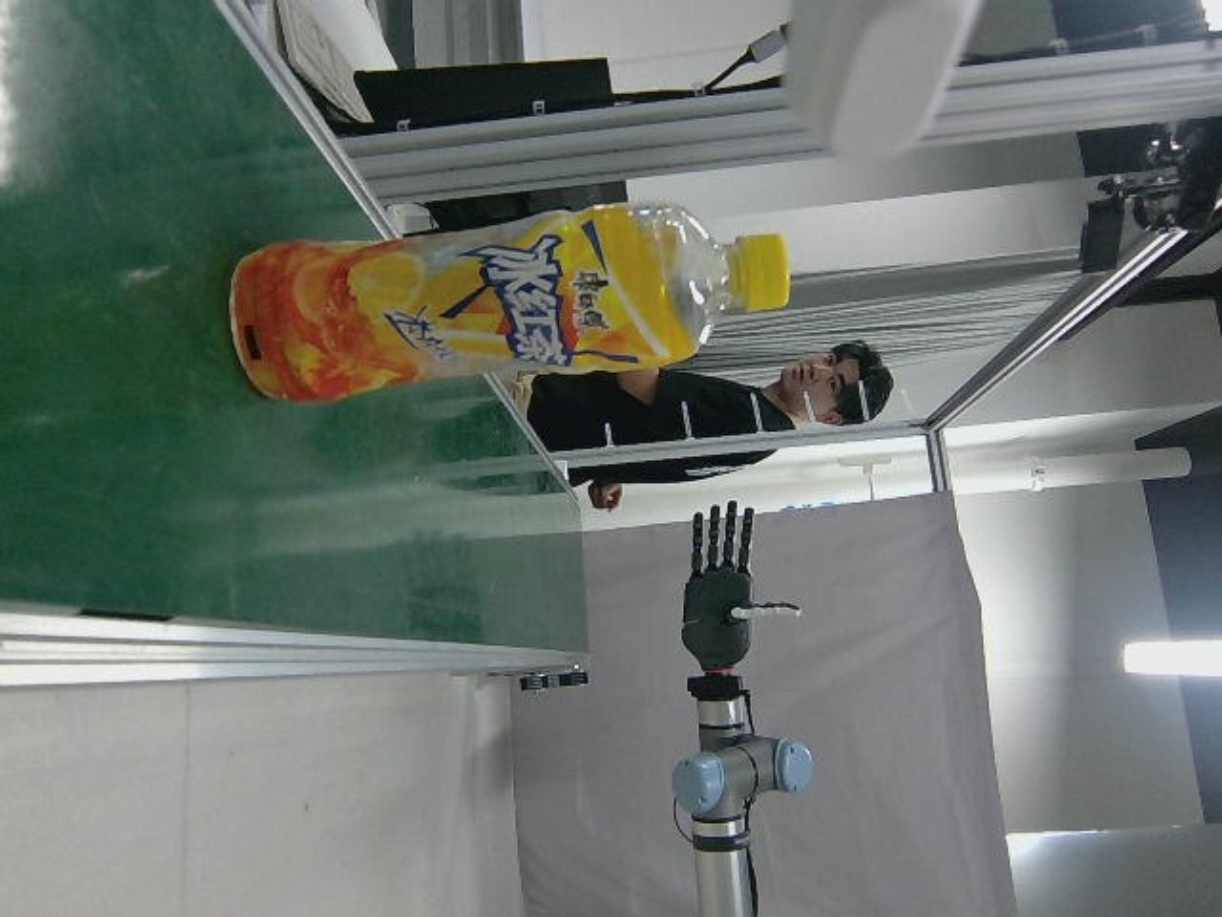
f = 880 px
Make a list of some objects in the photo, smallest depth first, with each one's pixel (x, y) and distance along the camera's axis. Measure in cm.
yellow plastic drink bottle: [613, 287], 33.2 cm
gray curtain: [881, 671], 173.8 cm

